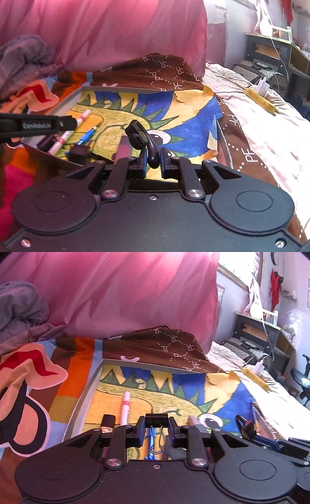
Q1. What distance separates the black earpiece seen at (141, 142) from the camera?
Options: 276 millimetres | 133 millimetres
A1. 133 millimetres

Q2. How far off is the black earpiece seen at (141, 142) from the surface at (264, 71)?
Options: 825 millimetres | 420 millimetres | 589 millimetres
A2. 825 millimetres

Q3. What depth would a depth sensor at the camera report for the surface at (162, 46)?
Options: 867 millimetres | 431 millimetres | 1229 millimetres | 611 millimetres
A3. 611 millimetres

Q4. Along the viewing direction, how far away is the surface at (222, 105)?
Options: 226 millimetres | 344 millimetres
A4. 344 millimetres

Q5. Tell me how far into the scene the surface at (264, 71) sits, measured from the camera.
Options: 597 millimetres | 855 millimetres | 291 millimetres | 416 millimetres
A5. 597 millimetres

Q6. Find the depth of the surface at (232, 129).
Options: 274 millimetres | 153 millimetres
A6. 274 millimetres

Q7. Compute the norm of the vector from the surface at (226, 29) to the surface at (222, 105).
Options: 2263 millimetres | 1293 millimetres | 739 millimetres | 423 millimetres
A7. 739 millimetres

